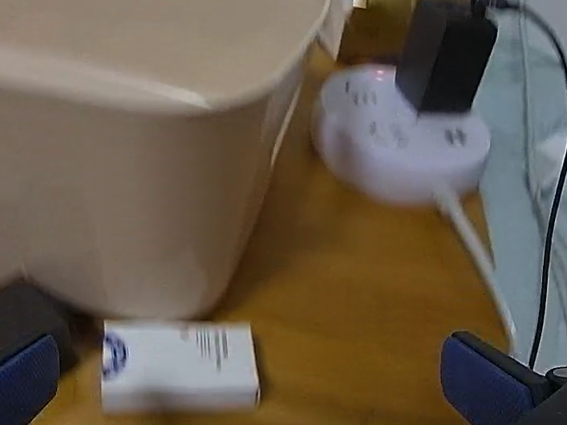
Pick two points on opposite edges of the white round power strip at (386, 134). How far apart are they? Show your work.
Physical span ≈ 10.8 cm
Edge pixels: (317, 99), (477, 182)
Span in pixels = sqrt((477 - 317)^2 + (182 - 99)^2) = 180 px
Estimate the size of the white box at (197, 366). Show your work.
Physical span ≈ 5.9 cm
Edge pixels: (102, 366), (256, 366)
Span in pixels = 256 - 102 = 154 px
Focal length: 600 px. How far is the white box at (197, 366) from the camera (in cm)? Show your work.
Depth = focal length * physical span / span in pixels = 600 * 5.9 / 154 = 23.0 cm
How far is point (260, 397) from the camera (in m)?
0.23
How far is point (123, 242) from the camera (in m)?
0.20
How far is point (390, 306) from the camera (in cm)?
27.9
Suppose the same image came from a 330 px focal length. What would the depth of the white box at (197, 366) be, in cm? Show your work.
Depth = focal length * physical span / span in pixels = 330 * 5.9 / 154 = 12.6 cm
